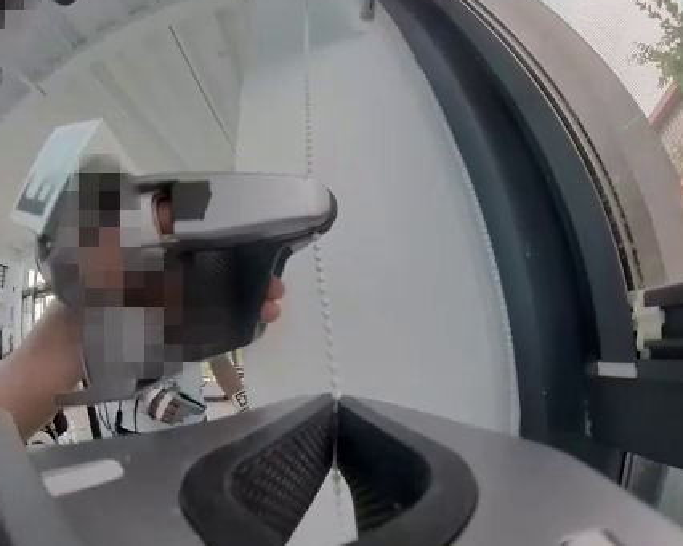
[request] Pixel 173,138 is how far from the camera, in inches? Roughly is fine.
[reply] 71 inches
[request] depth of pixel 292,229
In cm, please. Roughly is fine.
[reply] 10 centimeters
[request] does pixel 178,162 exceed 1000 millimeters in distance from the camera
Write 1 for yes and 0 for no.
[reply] 1
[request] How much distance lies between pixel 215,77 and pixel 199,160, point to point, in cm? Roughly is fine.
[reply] 103 centimeters
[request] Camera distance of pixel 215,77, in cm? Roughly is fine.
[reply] 136 centimeters
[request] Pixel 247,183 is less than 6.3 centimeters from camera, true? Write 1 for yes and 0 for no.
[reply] 0
